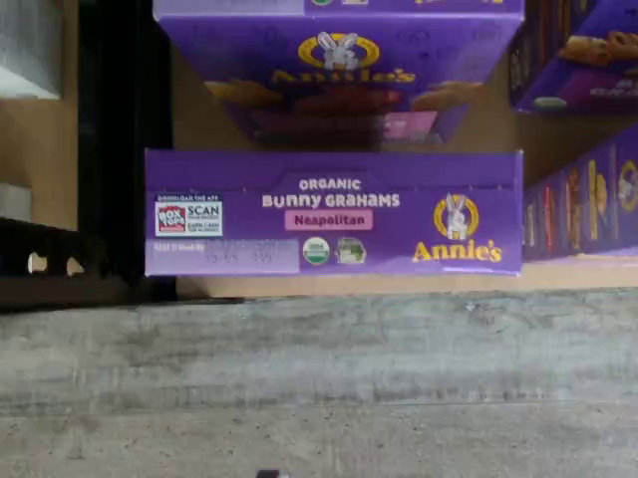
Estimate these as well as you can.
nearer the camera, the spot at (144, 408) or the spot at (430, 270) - The spot at (430, 270)
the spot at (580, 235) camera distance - 284 mm
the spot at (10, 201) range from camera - 408 mm
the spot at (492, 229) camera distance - 212 mm
